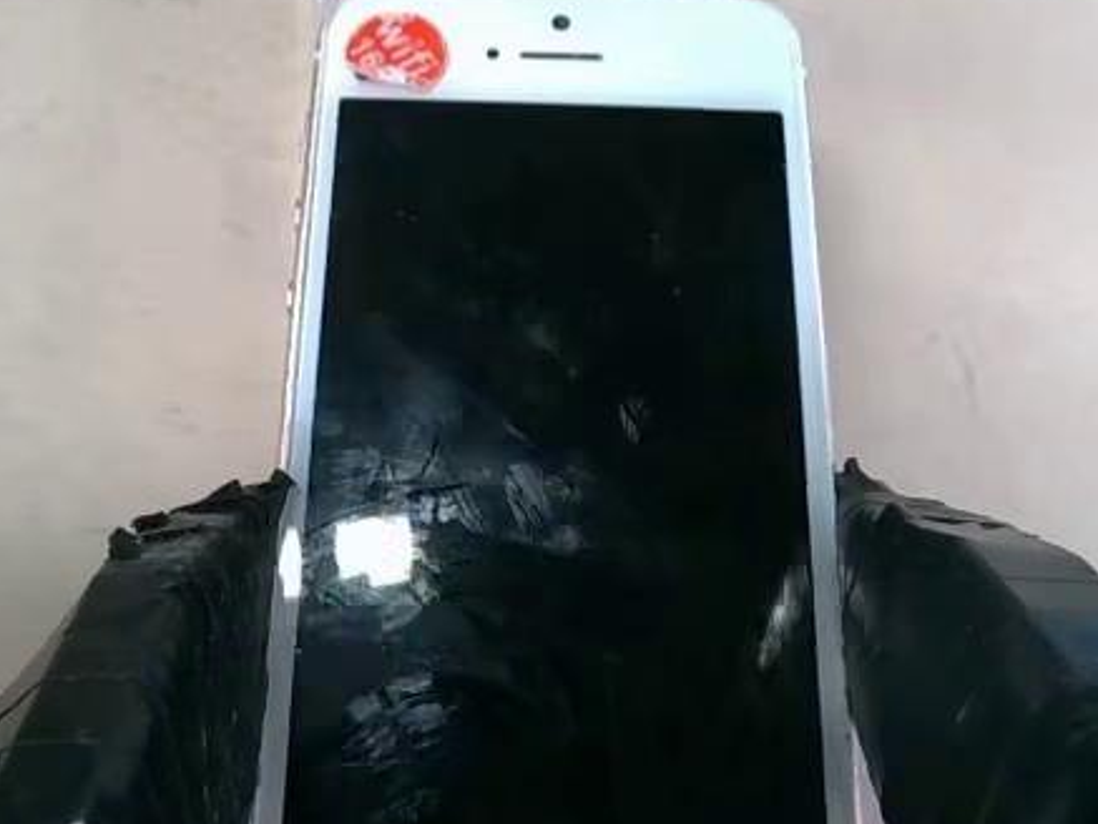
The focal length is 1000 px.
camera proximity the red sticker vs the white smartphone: the white smartphone
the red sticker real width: 1.1 cm
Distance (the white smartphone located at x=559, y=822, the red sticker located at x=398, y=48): 8.5 cm
